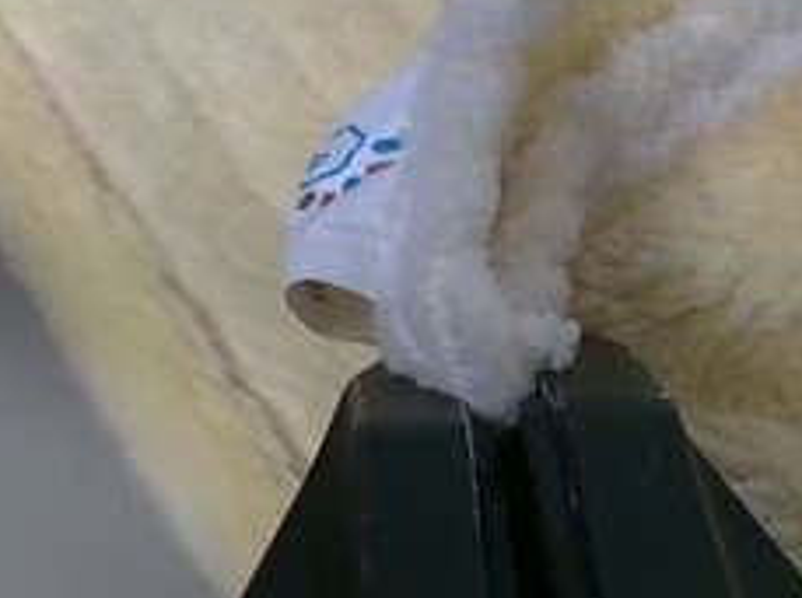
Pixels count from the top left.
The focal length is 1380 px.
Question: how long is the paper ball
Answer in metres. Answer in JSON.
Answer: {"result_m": null}

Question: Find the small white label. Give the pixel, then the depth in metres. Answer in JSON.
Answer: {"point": [355, 169], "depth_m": 0.092}

